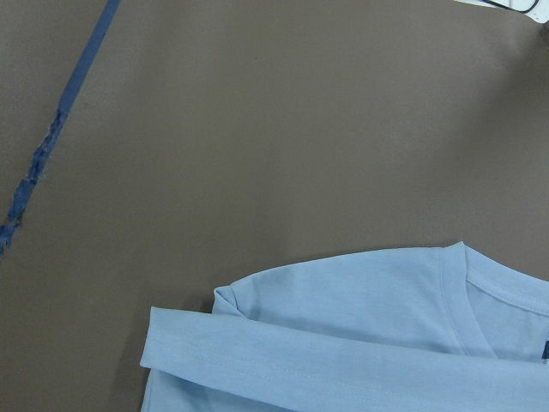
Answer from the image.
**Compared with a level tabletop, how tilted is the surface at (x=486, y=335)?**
~4°

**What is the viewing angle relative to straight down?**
~20°

